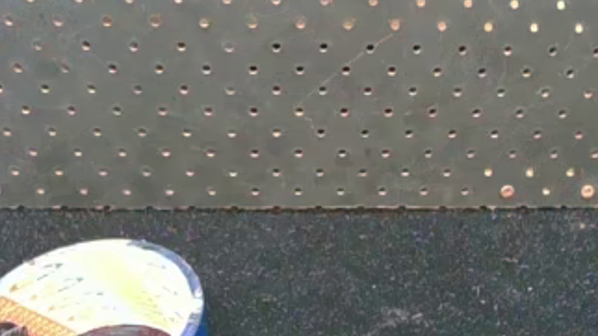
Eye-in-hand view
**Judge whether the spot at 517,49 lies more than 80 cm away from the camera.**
Nope.

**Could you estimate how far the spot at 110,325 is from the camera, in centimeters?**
29.9 cm.

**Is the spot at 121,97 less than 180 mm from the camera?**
Nope.

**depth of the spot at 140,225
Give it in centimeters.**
36.7 cm.

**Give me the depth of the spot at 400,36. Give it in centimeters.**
33.0 cm.

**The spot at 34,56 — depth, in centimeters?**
33.5 cm.

